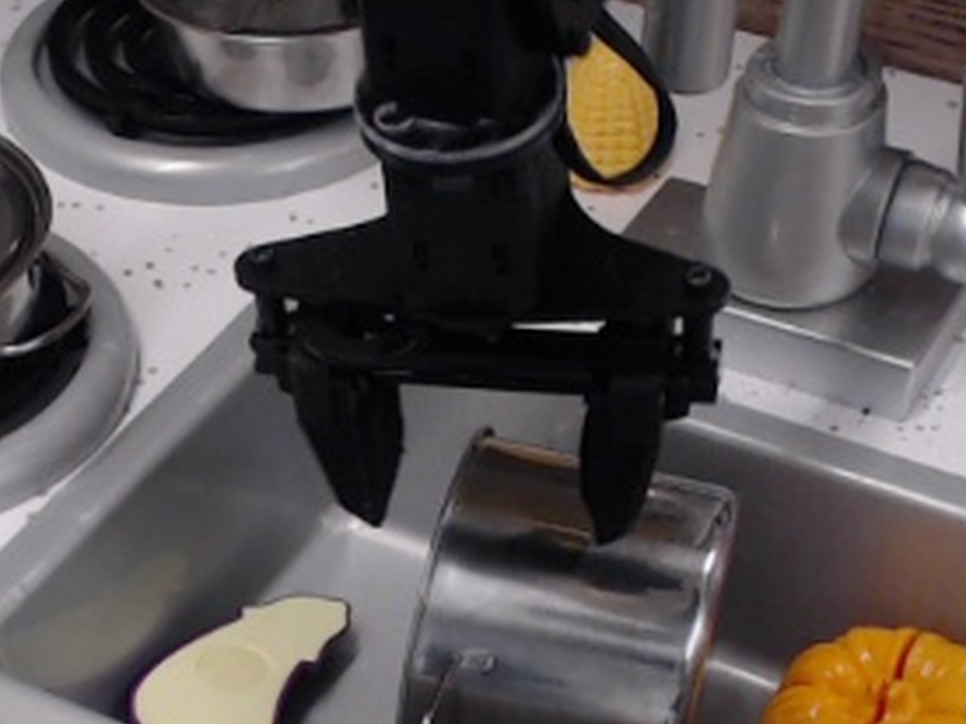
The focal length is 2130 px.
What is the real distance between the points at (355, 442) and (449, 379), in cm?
2.5
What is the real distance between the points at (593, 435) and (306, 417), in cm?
6.3
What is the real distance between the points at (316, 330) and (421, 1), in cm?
9.0
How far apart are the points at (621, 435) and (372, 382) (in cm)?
6.3
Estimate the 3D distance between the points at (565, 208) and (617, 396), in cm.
4.4
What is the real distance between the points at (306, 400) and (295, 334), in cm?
1.5
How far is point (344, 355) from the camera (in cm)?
45.2
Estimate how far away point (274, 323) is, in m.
0.458
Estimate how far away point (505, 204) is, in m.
0.408
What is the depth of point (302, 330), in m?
0.452
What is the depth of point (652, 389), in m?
0.435
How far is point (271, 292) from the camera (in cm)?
45.1
